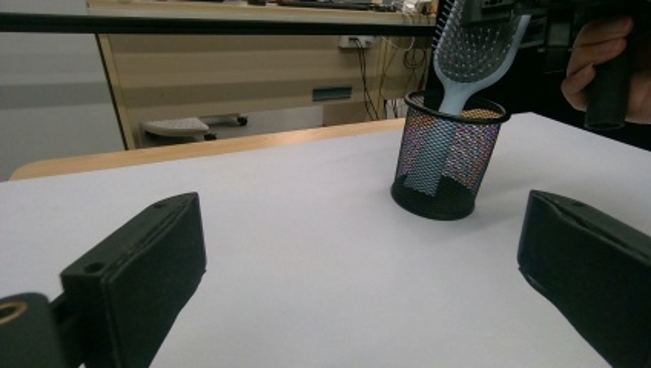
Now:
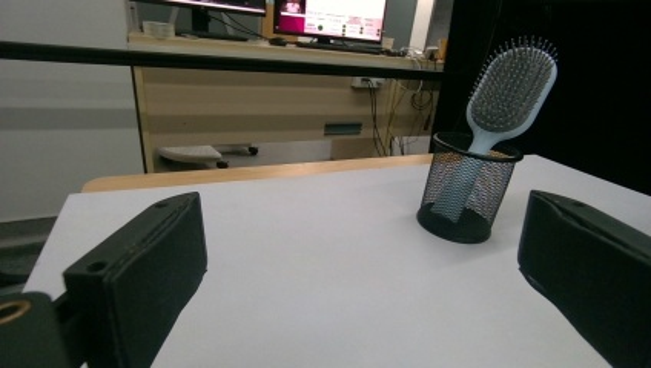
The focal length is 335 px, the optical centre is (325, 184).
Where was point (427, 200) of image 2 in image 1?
[400, 171]
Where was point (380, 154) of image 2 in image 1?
[372, 118]
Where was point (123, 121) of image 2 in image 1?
[95, 96]
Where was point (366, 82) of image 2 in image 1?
[353, 41]
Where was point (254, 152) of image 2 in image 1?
[243, 122]
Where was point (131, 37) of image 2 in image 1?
[91, 1]
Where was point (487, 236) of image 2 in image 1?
[470, 211]
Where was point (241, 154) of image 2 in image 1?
[230, 124]
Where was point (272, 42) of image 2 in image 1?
[251, 1]
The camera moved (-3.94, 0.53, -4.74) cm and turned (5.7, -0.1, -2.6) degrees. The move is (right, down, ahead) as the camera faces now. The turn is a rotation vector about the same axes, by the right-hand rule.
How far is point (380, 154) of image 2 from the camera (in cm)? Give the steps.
Match in image 1: (372, 118)
Lens distortion: small
With the camera's turn undone = (372, 118) rotated by (-5.7, 0.1, 2.6) degrees = (374, 154)
Shift in x = 374 - 380 = -6 px, too small to triangulate
Depth by eye ≈ 181.8 cm
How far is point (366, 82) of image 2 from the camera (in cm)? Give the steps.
Match in image 1: (353, 41)
Lens distortion: small
With the camera's turn undone = (353, 41) rotated by (-5.7, 0.1, 2.6) degrees = (358, 80)
Shift in x = 358 - 366 = -8 px, too small to triangulate
Depth by eye ≈ 159.3 cm
